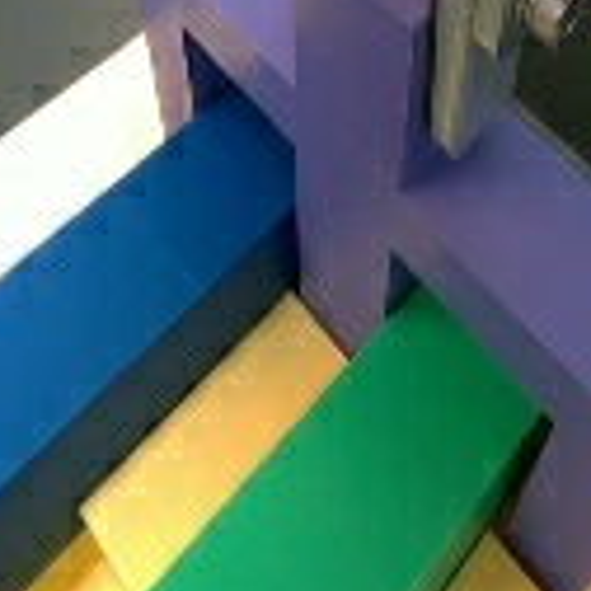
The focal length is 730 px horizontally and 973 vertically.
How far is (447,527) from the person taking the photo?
0.155 metres

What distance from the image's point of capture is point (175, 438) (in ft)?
0.637

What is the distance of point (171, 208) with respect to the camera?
19.3 centimetres

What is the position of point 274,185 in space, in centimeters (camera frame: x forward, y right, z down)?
(19.6, -0.5, -2.2)

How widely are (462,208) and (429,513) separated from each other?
0.049 meters

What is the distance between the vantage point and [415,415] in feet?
0.544

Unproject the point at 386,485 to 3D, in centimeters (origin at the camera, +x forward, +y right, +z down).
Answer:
(16.0, 2.0, 3.0)

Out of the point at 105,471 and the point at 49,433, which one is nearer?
the point at 49,433

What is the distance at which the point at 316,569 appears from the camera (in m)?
0.153

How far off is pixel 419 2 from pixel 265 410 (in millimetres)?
102

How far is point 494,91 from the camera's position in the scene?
132 mm

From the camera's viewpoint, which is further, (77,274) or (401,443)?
(77,274)

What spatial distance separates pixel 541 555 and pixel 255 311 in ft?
0.286

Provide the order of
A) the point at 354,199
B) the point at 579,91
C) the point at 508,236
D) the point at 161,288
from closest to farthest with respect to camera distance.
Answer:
the point at 508,236 < the point at 354,199 < the point at 161,288 < the point at 579,91

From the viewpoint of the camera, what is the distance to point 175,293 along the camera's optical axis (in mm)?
183

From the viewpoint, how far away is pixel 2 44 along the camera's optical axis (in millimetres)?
339

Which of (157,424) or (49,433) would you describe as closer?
(49,433)

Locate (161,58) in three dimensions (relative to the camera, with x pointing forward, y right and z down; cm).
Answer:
(21.0, -3.8, -5.1)

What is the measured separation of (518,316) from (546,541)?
0.054 m

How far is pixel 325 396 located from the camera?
16.9 cm

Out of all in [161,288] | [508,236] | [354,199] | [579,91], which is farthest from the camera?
[579,91]

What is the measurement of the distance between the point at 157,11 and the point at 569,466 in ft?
0.434

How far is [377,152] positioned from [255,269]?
0.199ft
